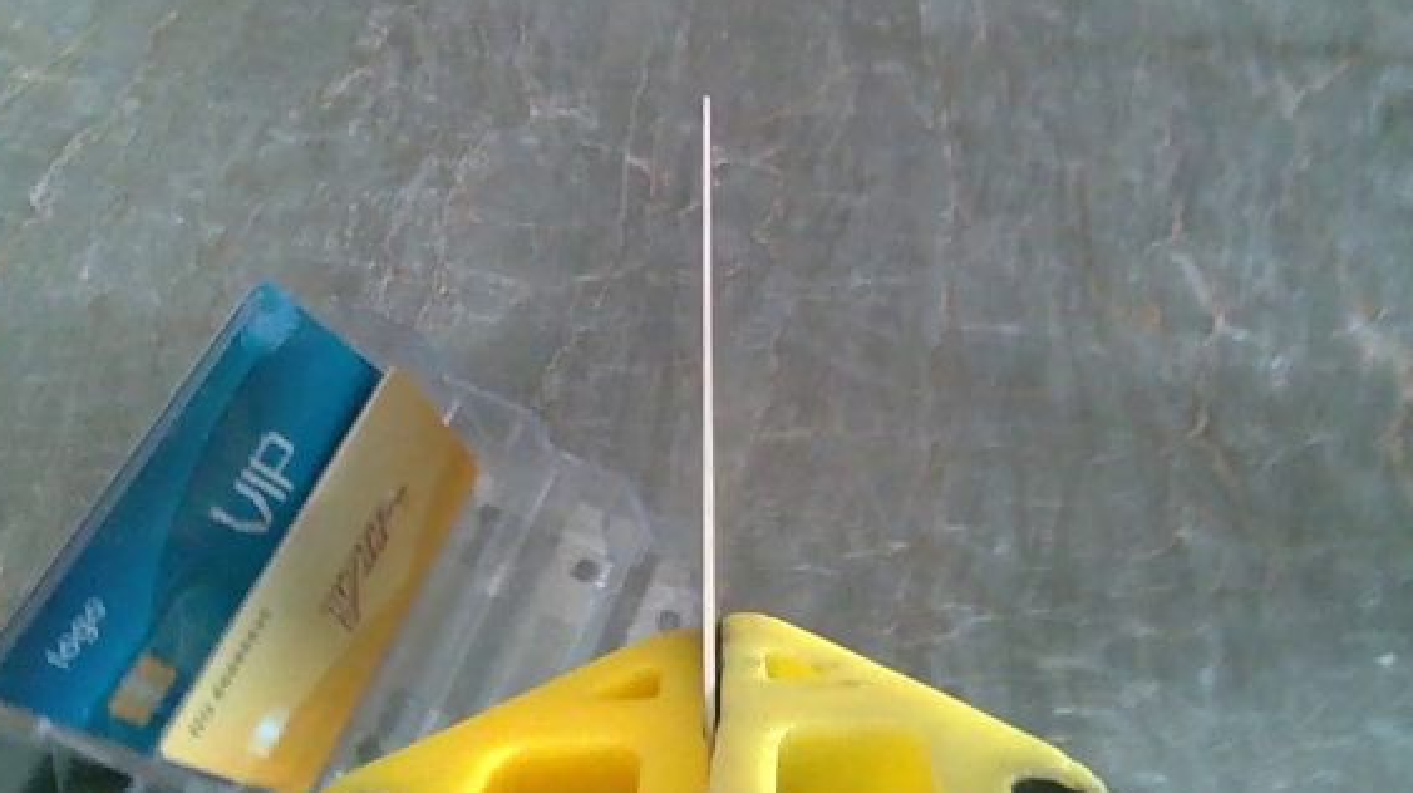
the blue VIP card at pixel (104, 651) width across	35 mm.
